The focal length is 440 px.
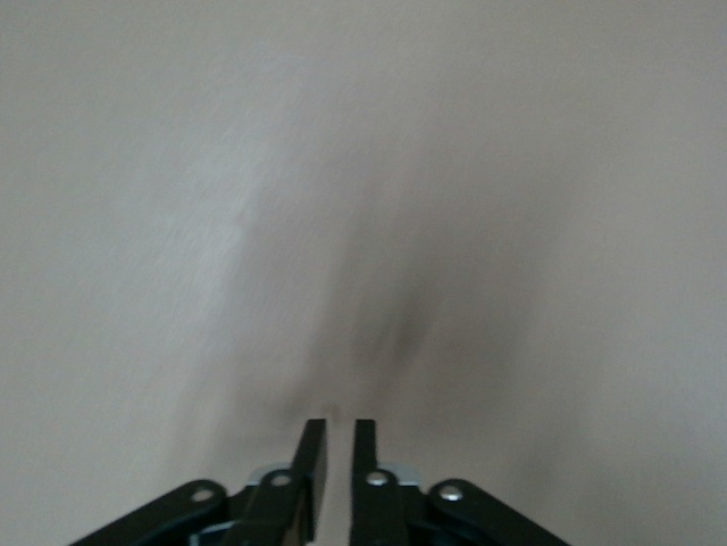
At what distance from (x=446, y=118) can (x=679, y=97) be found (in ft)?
0.329

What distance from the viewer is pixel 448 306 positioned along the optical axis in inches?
6.94

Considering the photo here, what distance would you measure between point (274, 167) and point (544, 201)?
108 mm

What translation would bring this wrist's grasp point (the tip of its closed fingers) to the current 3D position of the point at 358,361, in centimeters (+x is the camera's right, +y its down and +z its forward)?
(0.7, -3.0, 0.9)

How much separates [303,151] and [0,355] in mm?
133

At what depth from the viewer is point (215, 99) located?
0.161 metres

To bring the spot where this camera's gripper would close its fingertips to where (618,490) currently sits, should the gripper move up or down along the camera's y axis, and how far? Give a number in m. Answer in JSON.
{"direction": "down", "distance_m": 0.031}

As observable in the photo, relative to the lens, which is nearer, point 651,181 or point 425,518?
point 425,518

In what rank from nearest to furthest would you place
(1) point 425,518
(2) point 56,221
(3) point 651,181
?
1. (1) point 425,518
2. (2) point 56,221
3. (3) point 651,181

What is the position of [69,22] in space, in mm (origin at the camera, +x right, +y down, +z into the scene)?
(-104, -89, 153)

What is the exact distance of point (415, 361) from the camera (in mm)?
176

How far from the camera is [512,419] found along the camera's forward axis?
183mm

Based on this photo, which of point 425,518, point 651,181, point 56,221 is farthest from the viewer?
point 651,181

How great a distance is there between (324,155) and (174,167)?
0.181 ft

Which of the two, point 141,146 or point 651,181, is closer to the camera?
point 141,146

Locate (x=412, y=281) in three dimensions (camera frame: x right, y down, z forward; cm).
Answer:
(1.8, 0.1, 17.4)

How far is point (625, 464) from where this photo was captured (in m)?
0.190

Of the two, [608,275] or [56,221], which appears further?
[608,275]

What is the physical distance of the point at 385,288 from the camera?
17.3cm

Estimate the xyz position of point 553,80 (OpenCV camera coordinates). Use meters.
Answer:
(0.075, -0.079, 0.175)

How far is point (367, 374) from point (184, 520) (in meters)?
0.087

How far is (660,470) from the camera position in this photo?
19.2 cm

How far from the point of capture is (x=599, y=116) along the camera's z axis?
0.584ft

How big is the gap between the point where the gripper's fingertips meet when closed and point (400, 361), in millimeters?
39

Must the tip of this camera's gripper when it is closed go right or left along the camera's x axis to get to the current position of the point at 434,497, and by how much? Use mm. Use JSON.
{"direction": "right", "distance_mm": 27}

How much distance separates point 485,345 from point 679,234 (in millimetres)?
97

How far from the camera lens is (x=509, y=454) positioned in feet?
0.603
